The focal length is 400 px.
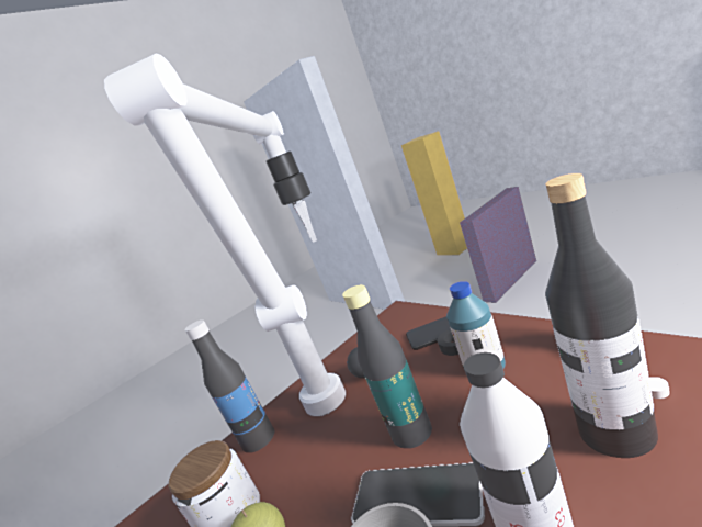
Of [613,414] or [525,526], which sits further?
[613,414]

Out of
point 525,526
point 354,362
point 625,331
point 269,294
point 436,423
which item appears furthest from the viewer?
point 354,362

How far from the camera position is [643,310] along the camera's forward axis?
160.7cm

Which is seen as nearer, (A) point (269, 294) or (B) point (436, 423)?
(B) point (436, 423)

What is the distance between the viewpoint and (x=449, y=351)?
2.273 feet

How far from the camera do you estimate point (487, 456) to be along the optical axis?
1.074 feet

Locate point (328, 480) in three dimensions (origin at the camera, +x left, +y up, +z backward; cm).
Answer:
(3.1, -29.5, -54.1)

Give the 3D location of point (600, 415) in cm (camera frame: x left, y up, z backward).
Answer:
(-25.8, -15.7, -41.2)

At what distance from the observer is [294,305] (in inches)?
24.26

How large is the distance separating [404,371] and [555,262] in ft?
0.748

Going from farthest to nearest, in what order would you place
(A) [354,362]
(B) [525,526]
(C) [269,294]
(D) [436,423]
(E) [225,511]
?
(A) [354,362] > (C) [269,294] > (D) [436,423] > (E) [225,511] > (B) [525,526]

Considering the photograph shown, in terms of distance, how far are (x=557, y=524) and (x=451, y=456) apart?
0.167 meters

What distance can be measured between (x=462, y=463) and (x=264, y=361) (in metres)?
2.096

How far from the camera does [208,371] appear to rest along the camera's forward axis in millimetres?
613

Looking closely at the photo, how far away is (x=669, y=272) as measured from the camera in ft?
5.791

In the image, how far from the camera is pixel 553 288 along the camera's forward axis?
0.395m

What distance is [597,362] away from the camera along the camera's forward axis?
387 millimetres

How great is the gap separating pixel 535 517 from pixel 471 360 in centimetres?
14.4

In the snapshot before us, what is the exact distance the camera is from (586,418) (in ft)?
1.408

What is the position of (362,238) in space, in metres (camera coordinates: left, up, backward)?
(-0.067, 0.143, -2.300)

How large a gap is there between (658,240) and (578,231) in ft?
7.096

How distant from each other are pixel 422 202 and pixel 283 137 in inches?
42.30

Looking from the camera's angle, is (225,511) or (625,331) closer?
(625,331)
